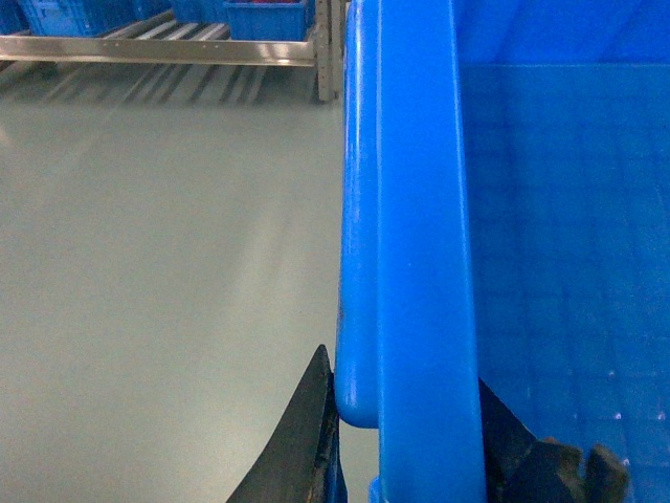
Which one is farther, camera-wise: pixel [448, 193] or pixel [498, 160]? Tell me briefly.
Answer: It's pixel [498, 160].
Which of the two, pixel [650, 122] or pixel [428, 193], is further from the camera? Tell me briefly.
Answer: Pixel [650, 122] is more distant.
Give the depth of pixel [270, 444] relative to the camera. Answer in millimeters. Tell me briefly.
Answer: I'd say 70 mm.
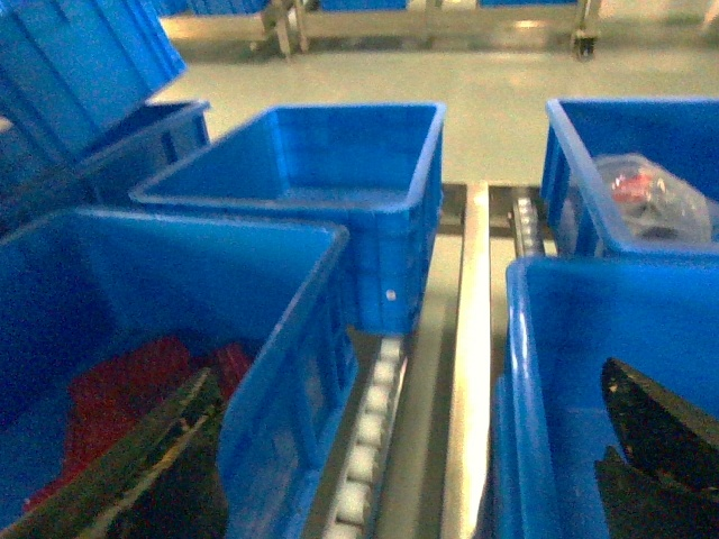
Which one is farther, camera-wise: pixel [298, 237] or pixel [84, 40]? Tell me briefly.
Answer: It's pixel [84, 40].
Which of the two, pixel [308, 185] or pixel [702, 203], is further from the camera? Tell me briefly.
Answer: Pixel [308, 185] is more distant.
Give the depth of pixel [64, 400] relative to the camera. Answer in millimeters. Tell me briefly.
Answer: I'd say 475 mm.
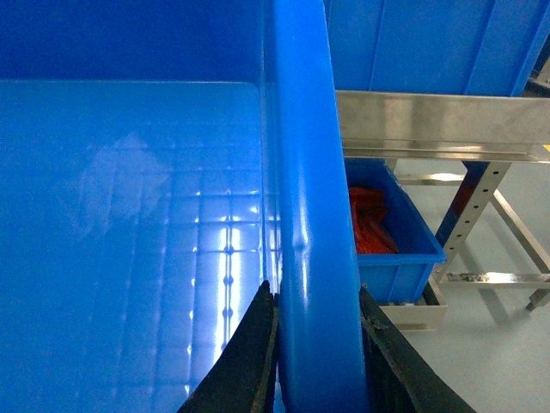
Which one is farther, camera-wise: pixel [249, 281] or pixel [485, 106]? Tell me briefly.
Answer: It's pixel [485, 106].
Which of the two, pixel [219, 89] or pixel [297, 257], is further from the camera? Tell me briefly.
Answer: Pixel [219, 89] is more distant.
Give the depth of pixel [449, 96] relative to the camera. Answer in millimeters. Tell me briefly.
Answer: I'd say 502 mm.
